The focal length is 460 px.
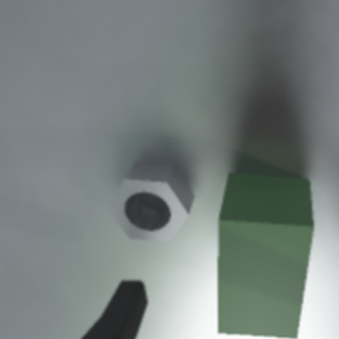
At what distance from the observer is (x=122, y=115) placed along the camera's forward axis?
0.17 meters

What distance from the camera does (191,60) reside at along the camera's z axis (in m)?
0.15

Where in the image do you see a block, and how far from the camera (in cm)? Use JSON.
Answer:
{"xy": [263, 255], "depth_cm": 14.7}

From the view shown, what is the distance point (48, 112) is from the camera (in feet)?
0.57

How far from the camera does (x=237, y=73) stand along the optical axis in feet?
0.50

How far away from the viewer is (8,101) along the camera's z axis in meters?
0.18
